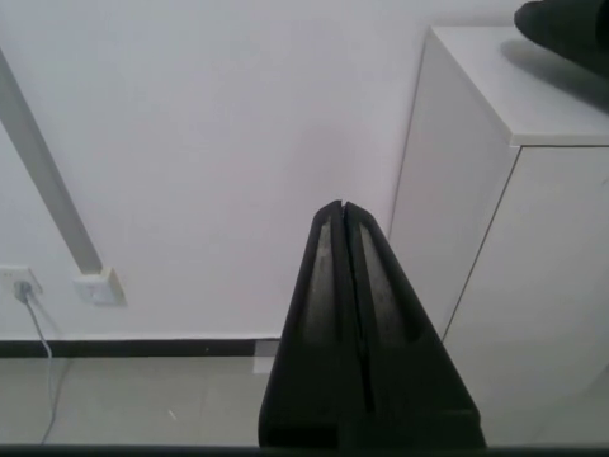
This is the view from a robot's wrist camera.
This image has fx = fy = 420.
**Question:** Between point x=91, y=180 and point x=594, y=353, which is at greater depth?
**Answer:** point x=91, y=180

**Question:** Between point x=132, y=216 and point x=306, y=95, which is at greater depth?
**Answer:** point x=132, y=216

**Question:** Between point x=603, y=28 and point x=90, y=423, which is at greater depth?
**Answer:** point x=90, y=423

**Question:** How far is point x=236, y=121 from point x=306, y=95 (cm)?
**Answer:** 10.8

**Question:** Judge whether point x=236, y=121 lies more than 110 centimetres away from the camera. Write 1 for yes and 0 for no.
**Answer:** 0

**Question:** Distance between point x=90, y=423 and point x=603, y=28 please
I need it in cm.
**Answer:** 108.8

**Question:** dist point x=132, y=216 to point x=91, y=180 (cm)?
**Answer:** 8.8

